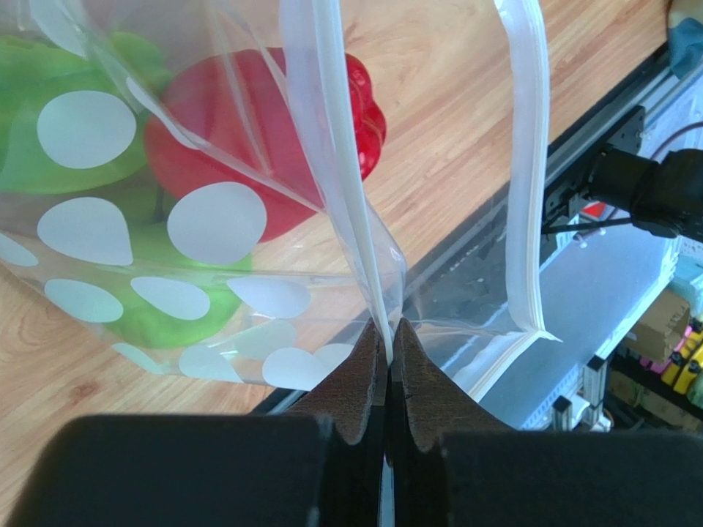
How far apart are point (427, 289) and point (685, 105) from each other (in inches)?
19.60

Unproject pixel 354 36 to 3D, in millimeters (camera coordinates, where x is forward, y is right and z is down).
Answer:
(293, 2, -140)

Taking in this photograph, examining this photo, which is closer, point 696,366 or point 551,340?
point 551,340

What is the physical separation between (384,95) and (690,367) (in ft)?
13.144

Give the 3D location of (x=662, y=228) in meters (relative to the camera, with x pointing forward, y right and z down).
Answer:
(0.466, 0.324, -0.037)

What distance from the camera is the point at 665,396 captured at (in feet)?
11.649

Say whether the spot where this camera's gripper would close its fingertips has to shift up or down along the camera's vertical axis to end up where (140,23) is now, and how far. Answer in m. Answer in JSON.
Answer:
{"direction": "up", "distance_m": 0.133}

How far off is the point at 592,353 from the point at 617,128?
49.2 cm

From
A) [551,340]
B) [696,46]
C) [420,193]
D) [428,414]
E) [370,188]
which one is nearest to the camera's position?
[428,414]

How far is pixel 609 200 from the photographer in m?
0.519

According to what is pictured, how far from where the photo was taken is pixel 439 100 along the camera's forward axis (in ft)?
1.178

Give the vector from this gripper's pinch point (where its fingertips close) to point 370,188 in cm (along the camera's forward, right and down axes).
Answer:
(20.7, 0.2, -7.6)

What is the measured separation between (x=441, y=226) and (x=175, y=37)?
263mm

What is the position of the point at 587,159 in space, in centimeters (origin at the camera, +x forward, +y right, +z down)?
(51.8, 26.8, -11.9)

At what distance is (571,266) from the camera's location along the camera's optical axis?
627 mm

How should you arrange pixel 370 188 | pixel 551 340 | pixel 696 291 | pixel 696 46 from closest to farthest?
pixel 370 188
pixel 696 46
pixel 551 340
pixel 696 291

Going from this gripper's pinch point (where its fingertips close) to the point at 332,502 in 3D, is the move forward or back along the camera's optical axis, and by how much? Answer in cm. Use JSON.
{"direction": "back", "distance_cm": 11.0}

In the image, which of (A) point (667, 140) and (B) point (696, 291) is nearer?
(A) point (667, 140)

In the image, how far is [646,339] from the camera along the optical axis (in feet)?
10.246

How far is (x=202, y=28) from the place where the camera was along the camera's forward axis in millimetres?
245

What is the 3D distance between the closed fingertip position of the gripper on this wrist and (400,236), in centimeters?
25.6

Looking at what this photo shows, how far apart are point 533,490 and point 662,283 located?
1.136 meters

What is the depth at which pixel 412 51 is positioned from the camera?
0.324 meters

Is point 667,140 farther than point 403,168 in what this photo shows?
Yes

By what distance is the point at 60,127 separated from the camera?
214 mm

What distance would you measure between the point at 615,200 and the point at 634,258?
321 mm

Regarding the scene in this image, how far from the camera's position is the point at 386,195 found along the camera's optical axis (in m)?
0.370
